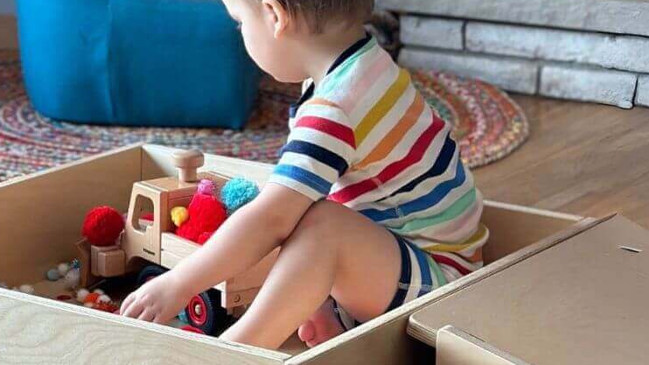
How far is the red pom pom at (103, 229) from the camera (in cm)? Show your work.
Opposite edges: (81, 226), (125, 226)
Physical span ~ 6.6 cm
Span in the image = 125 - 81 = 44 px
Focal length ~ 1560 px
Distance from the camera = focal length * physical span / span in the image = 1560 * 6.6 / 44 = 234.0 cm
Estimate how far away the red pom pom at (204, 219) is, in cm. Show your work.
Opposite edges: (214, 196), (191, 242)
Physical span ~ 7.5 cm
Span in the image = sqrt((214 - 191)**2 + (242 - 196)**2) = 51 px
Distance from the camera = focal length * physical span / span in the image = 1560 * 7.5 / 51 = 229.4 cm
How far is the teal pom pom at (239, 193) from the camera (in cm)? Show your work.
Opposite edges: (222, 206), (257, 184)
Physical span ~ 6.0 cm
Span in the image = sqrt((257 - 222)**2 + (206 - 184)**2) = 41 px
Distance from the camera = focal length * physical span / span in the image = 1560 * 6.0 / 41 = 228.3 cm
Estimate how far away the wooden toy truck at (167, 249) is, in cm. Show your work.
Opposite edges: (266, 166), (192, 331)
Physical span ~ 27.2 cm
Span in the image = sqrt((266 - 192)**2 + (331 - 166)**2) = 181 px
Distance from the camera = focal length * physical span / span in the image = 1560 * 27.2 / 181 = 234.4 cm
